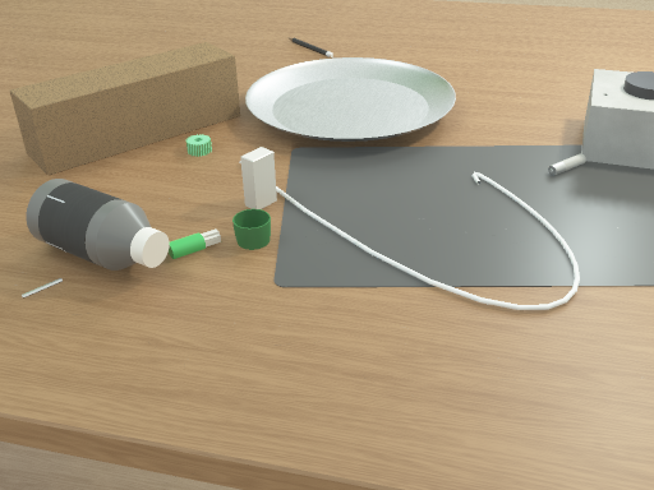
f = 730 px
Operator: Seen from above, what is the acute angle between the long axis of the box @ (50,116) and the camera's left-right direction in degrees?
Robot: 38°
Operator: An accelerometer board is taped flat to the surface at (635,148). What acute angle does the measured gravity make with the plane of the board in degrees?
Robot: 0°
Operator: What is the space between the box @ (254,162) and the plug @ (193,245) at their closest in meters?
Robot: 0.055 meters
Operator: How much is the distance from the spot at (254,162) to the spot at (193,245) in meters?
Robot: 0.095 meters
